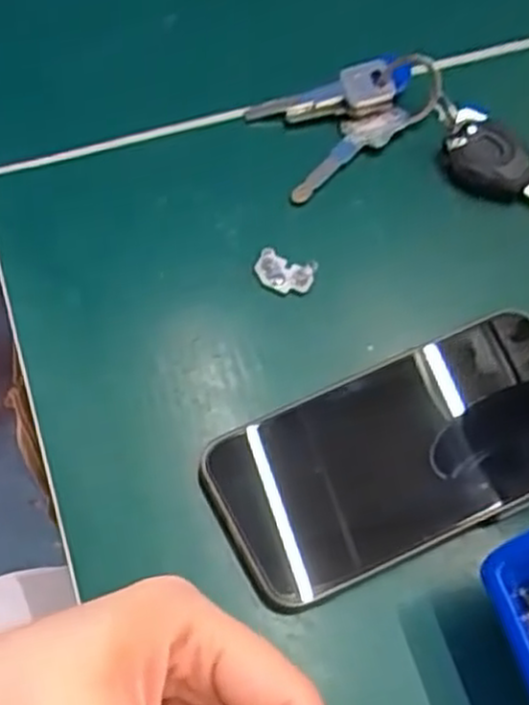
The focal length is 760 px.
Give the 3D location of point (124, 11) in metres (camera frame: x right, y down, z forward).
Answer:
(-0.094, -0.210, 0.526)

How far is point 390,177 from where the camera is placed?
41.1 centimetres

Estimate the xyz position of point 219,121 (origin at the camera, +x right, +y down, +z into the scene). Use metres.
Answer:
(-0.026, -0.113, 0.419)

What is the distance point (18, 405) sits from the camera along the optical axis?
717 mm

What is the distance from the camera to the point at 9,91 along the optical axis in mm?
541

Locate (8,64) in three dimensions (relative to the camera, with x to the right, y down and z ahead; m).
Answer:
(-0.172, -0.186, 0.529)

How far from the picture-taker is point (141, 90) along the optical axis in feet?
1.858

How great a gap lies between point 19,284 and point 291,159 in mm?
148

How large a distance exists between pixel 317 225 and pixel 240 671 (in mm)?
258

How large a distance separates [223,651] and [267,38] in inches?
18.89

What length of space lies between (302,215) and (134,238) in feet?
0.270

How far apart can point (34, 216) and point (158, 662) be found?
0.263 metres

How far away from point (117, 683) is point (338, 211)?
0.278 m

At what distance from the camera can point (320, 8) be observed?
57.9 centimetres

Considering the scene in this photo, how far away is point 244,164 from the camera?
1.326ft

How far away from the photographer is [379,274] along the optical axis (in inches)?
15.88

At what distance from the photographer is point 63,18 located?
20.46 inches

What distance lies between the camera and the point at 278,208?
39.6cm
